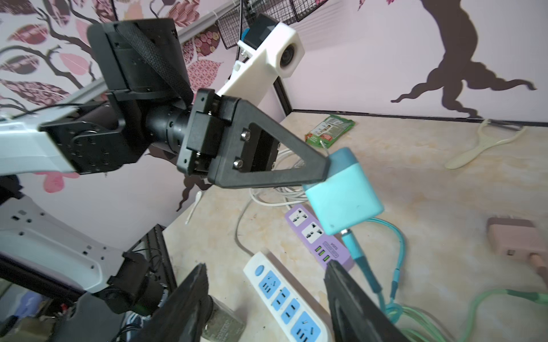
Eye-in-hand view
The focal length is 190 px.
Estimate depth: point [442, 217]. Measure in cm. -> Its depth is about 32.7 cm.
Please report the distance between the lens and point [492, 323]. Measure in cm. -> It's roughly 22.8 cm from the lens.
I need the depth offset of point [46, 77] relative to point [484, 84], please. Measure in cm. -> Looks like 7.6 cm.
What's the camera's distance to point [406, 57]? Measure in cm. -> That's 49.4 cm.
farther from camera: point [64, 264] than point [232, 85]? Reply YES or NO. -> YES
